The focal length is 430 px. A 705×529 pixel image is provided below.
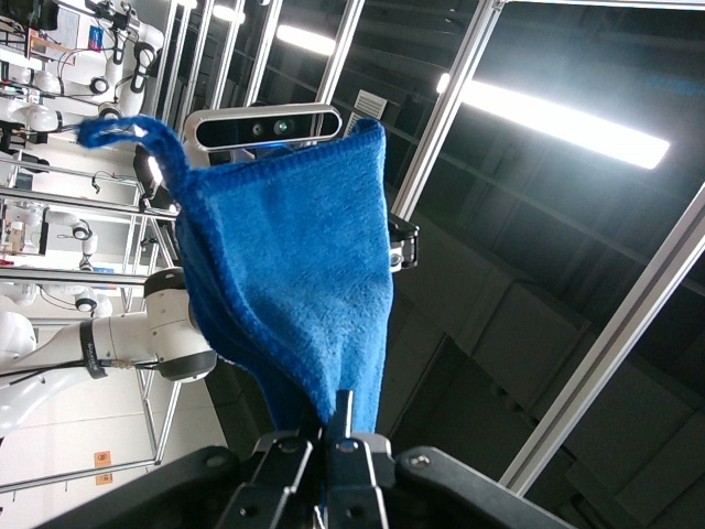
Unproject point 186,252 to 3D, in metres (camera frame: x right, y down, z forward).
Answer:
(-0.050, -0.005, 0.125)

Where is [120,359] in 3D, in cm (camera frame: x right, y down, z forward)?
(-45.5, 17.5, 82.0)

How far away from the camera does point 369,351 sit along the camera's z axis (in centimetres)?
15.0

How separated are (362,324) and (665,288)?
26.12 inches

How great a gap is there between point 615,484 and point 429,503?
8.031 ft

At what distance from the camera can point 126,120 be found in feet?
0.355

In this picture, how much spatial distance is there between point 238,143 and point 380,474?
0.217 meters

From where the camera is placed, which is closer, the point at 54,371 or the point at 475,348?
the point at 54,371

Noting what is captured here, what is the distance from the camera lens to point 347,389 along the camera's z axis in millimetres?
143

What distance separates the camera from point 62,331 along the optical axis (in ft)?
2.640

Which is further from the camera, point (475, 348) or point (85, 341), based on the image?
point (475, 348)

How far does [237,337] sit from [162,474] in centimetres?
4.0

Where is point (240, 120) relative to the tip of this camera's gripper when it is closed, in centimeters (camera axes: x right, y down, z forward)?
(-6.0, -15.3, 9.6)

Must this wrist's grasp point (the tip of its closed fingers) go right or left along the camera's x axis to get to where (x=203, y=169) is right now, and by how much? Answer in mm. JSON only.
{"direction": "left", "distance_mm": 32}

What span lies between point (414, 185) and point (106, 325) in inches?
29.34

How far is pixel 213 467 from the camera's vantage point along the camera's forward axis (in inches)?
4.23

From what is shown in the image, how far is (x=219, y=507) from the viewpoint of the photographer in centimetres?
10.7

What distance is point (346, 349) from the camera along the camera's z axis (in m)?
0.144

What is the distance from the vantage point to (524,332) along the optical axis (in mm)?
2386

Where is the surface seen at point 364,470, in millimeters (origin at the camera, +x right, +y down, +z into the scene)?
(2, 50, 106)

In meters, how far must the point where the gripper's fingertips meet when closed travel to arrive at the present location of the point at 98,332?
0.802

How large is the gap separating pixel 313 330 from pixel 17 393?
82.6 centimetres

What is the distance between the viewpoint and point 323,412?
13.2cm

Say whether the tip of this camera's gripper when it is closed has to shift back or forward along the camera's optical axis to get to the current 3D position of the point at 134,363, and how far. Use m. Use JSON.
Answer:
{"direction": "forward", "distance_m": 0.670}

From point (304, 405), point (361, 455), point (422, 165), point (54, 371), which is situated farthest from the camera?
point (422, 165)

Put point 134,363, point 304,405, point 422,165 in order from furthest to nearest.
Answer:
1. point 422,165
2. point 134,363
3. point 304,405

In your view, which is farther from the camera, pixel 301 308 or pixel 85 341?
pixel 85 341
